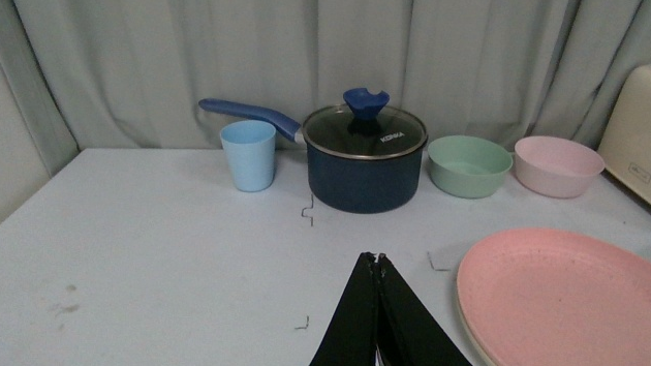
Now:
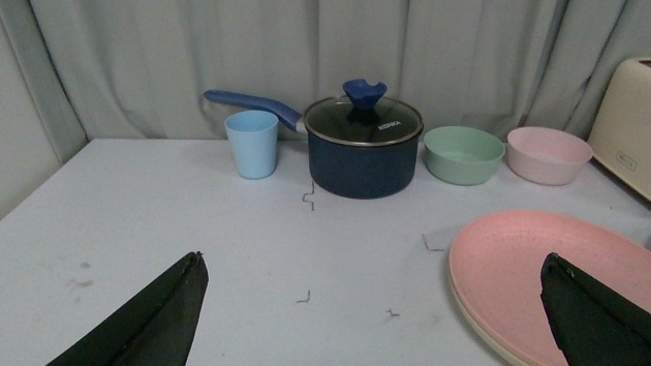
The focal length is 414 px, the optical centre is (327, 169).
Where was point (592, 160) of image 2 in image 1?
[604, 172]
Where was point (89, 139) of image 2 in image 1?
[80, 149]
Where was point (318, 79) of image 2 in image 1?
[318, 87]
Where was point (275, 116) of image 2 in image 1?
[272, 126]
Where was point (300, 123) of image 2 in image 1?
[298, 134]
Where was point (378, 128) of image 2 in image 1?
[380, 140]
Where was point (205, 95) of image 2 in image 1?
[200, 104]
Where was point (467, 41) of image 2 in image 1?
[473, 48]
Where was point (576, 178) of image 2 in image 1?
[586, 190]
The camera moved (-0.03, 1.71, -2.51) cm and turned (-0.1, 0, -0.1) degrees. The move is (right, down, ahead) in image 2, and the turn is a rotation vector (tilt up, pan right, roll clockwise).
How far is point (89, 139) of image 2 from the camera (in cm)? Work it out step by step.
Same point in image 1: (80, 149)
Lens distortion: small
Without the rotation = (80, 149) rotated by (0.1, 0, 0.1) degrees = (80, 148)
Shift in x = 80 − 89 = -9 px, too small to triangulate
Depth by eye ≈ 72.2 cm
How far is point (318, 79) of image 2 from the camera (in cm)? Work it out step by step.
Same point in image 1: (318, 87)
Lens distortion: small
Without the rotation = (318, 87) rotated by (0.1, 0, 0.1) degrees = (318, 86)
Shift in y = 86 − 79 = 7 px, too small to triangulate
Depth by eye ≈ 64.2 cm
